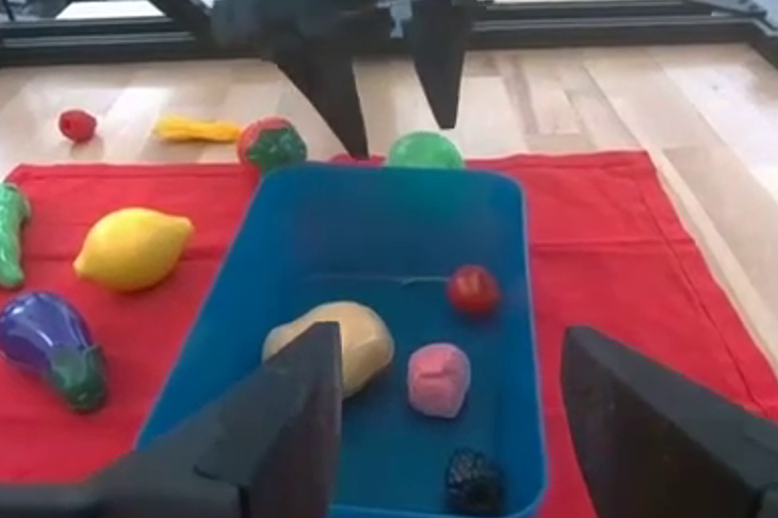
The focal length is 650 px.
Operator: Checking: how far is the purple eggplant @ [49, 346] from the dark berry @ [473, 478]? Reply in plain English.
Robot: The real-world distance between the purple eggplant @ [49, 346] and the dark berry @ [473, 478] is approximately 7.7 inches.
Operator: Compute the depth of the dark berry @ [473, 478] in camera coordinates. Reply in plain English.
Robot: The dark berry @ [473, 478] lies at roughly 9.6 inches from the camera.
Operator: Determine whether the purple eggplant @ [49, 346] is narrower than 0.8 inches.
Robot: Nope
Operator: To grasp the lemon @ [133, 245], what opening width is needed? Reply in plain English.
Robot: The width across the lemon @ [133, 245] works out to 1.8 inches.
Operator: Which has more distance from the camera: the lemon @ [133, 245] or the purple eggplant @ [49, 346]? Reply in plain English.
Robot: Of the purple eggplant @ [49, 346] and the lemon @ [133, 245], the more distant from the viewpoint is the lemon.
